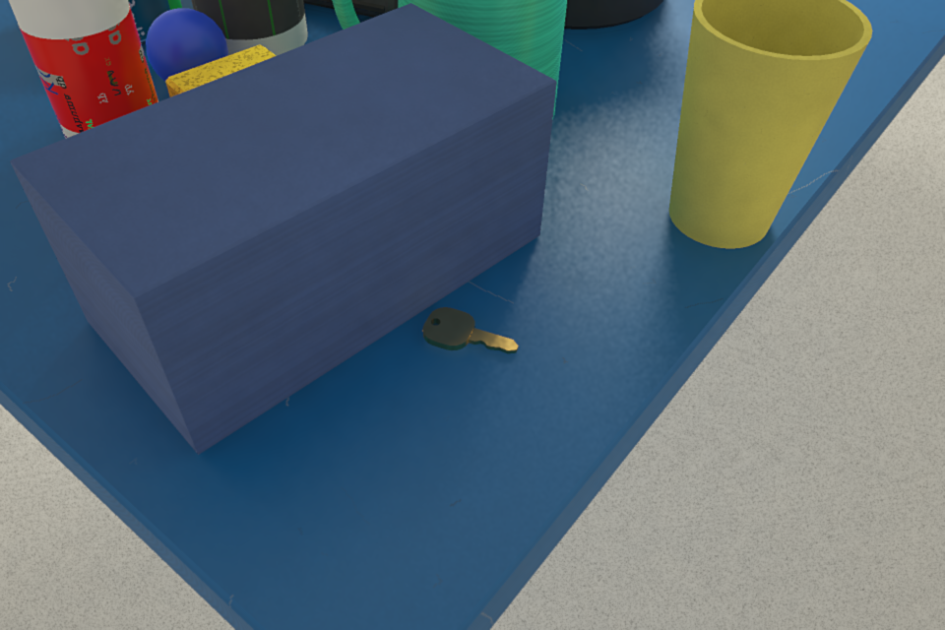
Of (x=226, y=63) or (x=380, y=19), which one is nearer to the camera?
(x=380, y=19)

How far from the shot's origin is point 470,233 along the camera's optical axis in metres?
0.33

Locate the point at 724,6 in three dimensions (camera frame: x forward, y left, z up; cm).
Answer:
(33.5, -10.6, 13.0)

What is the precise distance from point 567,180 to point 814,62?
0.14 meters

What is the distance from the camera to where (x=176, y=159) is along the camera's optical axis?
10.65 inches

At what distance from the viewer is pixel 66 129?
36.1 centimetres

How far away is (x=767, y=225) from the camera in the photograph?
14.34 inches

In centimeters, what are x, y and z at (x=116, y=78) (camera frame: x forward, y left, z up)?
(34.5, 15.4, 10.3)

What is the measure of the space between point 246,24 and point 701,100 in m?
0.27

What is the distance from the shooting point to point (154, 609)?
109.5cm

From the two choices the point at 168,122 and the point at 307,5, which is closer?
the point at 168,122

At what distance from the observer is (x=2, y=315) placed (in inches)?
12.98

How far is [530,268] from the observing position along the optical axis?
0.36 meters

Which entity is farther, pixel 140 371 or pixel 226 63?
pixel 226 63

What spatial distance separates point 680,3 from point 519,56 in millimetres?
214

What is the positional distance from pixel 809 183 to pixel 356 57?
0.23 m

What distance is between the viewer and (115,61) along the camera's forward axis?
34.1 cm
